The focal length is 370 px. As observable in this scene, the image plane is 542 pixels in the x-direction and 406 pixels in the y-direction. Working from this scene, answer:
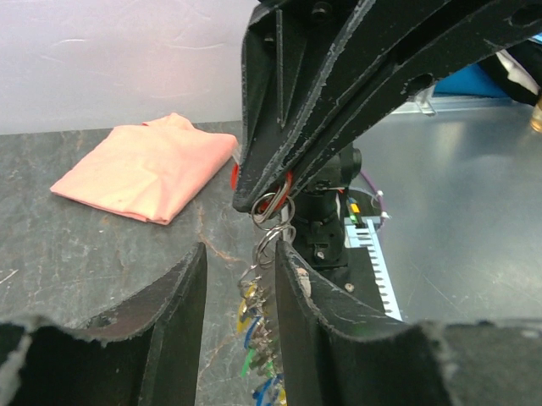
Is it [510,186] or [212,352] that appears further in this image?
[510,186]

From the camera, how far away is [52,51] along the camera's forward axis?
65.1 cm

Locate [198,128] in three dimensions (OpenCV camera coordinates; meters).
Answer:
(-0.146, -0.149, 0.726)

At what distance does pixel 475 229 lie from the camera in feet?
1.708

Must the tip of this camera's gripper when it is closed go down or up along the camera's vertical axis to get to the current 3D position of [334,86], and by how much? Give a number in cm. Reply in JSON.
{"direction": "up", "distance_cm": 5.7}

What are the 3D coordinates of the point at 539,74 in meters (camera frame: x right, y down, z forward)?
(0.467, -0.224, 0.671)

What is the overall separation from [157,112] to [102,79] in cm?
12.3

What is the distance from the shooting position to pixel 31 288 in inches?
18.21

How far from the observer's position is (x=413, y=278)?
46.7cm

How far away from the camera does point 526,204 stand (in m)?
0.551

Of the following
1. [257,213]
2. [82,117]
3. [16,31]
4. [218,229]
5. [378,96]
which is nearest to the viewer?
[378,96]

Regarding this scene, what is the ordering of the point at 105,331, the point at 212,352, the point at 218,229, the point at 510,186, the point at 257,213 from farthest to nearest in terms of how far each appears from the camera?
the point at 510,186
the point at 218,229
the point at 212,352
the point at 257,213
the point at 105,331

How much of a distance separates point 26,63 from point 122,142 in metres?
0.247

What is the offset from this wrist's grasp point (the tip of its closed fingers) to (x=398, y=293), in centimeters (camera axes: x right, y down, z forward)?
(16.6, 9.0, 30.4)

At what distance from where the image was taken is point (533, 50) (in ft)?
2.184

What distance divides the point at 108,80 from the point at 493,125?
28.70 inches

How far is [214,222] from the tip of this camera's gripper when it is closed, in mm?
399

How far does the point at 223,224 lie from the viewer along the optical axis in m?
0.537

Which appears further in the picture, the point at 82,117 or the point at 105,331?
the point at 82,117

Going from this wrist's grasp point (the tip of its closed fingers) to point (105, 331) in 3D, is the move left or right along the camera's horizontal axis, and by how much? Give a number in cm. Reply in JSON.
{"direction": "left", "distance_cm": 1.7}

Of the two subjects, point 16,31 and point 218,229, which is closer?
point 218,229

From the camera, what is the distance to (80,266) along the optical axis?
19.16 inches

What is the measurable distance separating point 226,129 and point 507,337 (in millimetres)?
709

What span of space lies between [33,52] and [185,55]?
11.23 inches

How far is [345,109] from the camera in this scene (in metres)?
0.132

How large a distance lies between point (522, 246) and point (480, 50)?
47.5 centimetres

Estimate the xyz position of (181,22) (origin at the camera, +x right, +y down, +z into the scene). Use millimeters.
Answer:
(-158, -319, 634)
